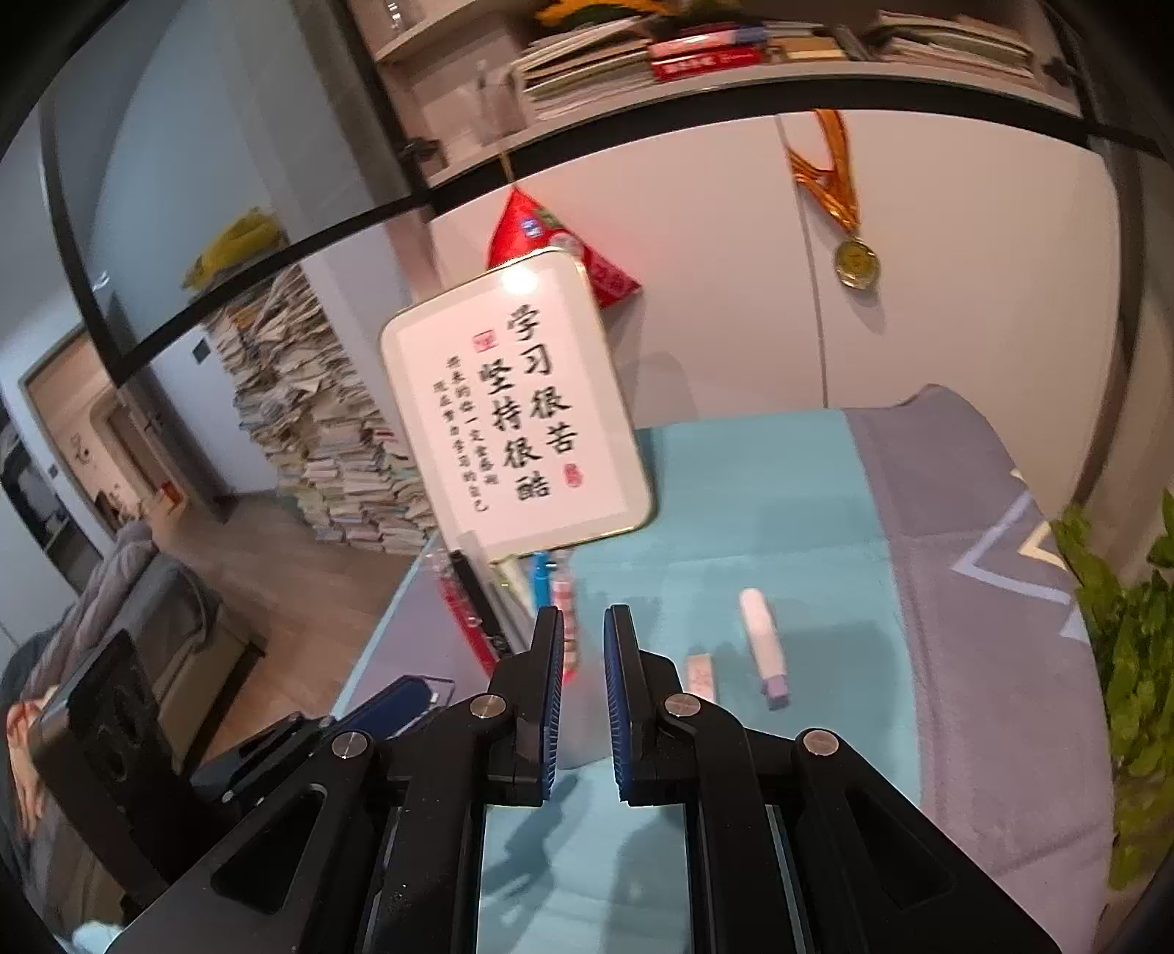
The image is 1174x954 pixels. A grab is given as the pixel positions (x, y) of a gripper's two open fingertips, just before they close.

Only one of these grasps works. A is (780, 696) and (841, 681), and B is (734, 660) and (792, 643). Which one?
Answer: B

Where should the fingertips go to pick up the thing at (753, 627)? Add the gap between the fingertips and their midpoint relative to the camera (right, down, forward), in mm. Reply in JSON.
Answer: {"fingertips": [[733, 658], [792, 644]], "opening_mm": 38, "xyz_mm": [110, 92, 250]}

